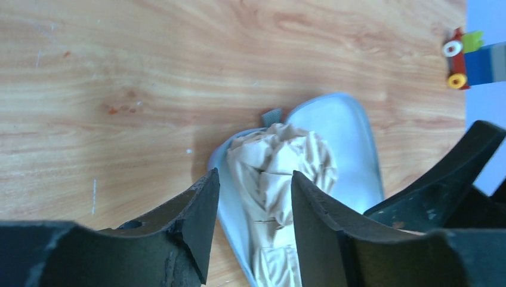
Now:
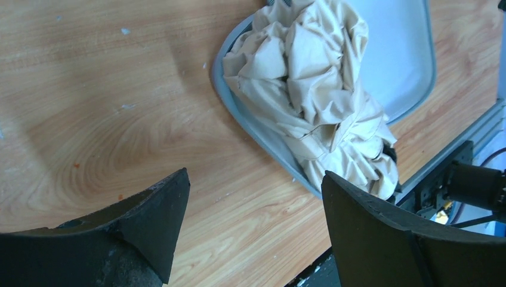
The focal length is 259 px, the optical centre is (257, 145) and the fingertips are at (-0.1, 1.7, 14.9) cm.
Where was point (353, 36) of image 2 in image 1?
[325, 173]
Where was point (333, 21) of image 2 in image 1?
[315, 156]
